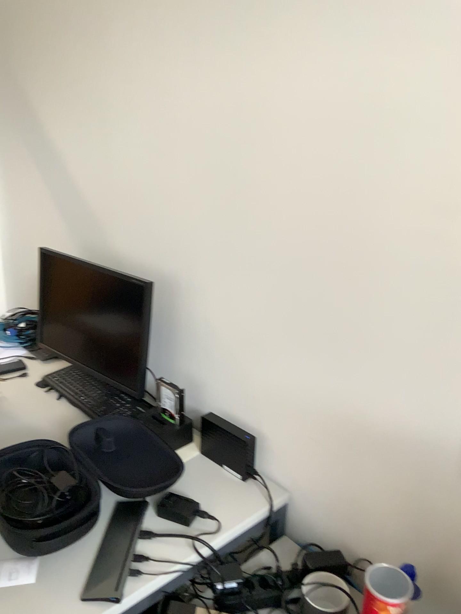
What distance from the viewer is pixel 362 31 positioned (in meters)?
0.94

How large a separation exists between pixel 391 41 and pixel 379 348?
0.57 metres

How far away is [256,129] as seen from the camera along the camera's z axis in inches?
46.1

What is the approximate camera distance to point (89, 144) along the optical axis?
5.74 feet

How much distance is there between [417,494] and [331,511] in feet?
0.85

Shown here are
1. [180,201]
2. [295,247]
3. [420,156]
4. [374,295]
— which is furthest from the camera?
[180,201]

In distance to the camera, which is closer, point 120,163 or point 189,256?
point 189,256

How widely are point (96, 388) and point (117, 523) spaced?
0.61 metres

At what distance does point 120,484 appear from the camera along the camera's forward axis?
4.14 feet

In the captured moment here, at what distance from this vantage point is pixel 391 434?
1.05 metres

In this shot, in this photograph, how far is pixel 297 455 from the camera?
1.27 metres

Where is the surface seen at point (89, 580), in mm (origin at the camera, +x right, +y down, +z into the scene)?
(-277, 553, 1005)

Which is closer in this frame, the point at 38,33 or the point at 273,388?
the point at 273,388

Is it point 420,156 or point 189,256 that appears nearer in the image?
point 420,156

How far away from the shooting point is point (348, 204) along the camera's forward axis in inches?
40.4

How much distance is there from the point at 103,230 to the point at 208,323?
606 millimetres

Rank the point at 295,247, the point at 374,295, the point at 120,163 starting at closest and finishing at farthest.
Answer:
the point at 374,295 < the point at 295,247 < the point at 120,163

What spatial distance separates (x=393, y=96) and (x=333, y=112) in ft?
0.43

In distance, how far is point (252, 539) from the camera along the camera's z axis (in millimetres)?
1519

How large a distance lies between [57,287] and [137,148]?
0.56 metres

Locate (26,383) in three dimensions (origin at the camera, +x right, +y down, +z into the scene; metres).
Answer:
(-0.71, 0.29, 1.78)

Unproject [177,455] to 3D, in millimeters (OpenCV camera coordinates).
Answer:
(-142, 426, 1395)

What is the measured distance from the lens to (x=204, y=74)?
127cm
